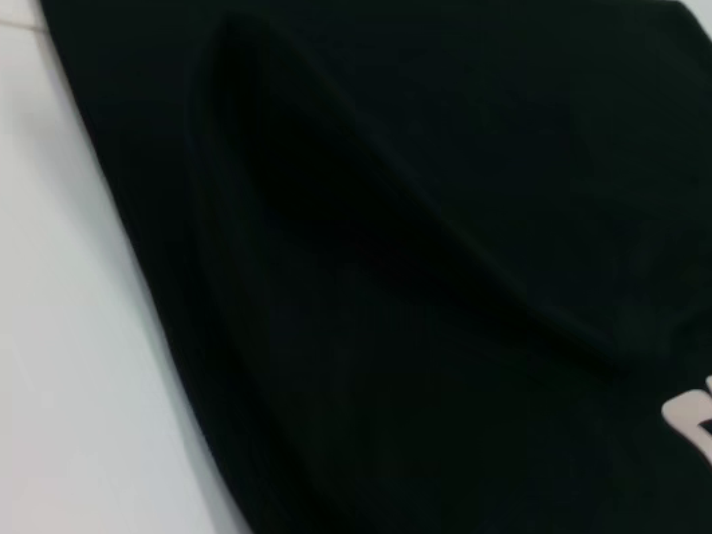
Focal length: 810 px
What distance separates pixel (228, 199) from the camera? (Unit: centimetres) I'd say 26.1 centimetres.
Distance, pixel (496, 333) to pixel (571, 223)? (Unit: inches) My estimate is 3.8 inches.
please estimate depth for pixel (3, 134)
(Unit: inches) I'd estimate 9.9 inches.
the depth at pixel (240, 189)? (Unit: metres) 0.267 metres.
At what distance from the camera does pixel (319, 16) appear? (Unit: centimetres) Roughly 38.0 centimetres from the viewpoint.
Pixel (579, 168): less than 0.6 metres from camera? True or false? true
